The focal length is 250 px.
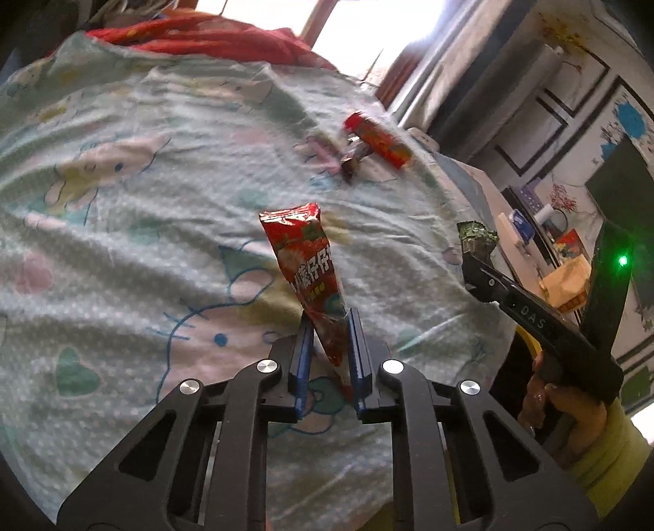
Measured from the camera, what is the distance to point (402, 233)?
0.211 m

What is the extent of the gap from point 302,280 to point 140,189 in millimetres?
133

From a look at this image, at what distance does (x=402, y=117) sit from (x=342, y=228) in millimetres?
2059

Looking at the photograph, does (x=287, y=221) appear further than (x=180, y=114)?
No

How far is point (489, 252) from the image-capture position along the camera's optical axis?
20.3 cm

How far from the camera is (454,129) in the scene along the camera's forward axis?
1.906m

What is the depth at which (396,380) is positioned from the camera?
69 mm

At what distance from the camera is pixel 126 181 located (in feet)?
0.414

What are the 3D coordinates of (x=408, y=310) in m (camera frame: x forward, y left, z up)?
(0.171, -0.058, -0.036)

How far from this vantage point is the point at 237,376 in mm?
70

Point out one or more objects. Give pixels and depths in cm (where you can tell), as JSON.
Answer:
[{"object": "bed sheet", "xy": [123, 204], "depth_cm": 11.8}, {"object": "long red snack wrapper", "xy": [305, 262], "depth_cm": 8.7}, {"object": "yellow-green sleeve", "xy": [604, 440]}]

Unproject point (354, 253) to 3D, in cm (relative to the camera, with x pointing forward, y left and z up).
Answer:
(17.9, -2.0, 0.5)

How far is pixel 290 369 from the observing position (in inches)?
2.95

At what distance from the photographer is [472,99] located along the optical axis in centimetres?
159.4

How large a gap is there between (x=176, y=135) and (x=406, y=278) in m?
0.222

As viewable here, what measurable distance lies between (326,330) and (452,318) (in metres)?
0.130

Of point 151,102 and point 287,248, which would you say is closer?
point 287,248

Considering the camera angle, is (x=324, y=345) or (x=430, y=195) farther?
(x=430, y=195)
